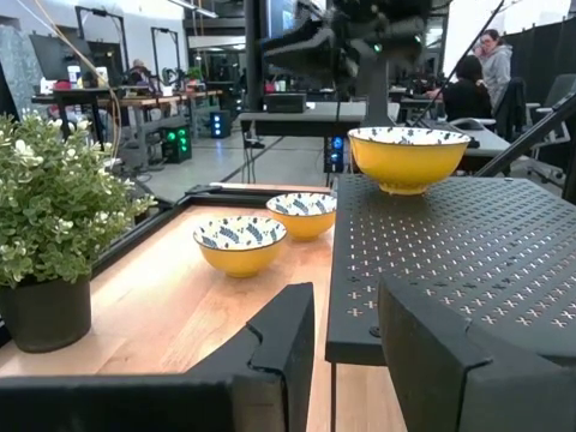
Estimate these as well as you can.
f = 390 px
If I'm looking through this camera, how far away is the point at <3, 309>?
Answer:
35.3 centimetres.
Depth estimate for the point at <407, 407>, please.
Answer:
8.0 centimetres.
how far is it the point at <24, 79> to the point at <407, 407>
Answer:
401.1 centimetres.
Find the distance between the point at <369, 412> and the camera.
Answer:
30.2 centimetres.
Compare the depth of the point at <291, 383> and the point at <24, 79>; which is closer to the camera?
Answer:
The point at <291, 383>.
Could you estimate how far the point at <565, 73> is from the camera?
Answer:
299.9 centimetres.
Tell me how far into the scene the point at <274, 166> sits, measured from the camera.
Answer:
349.0 centimetres.
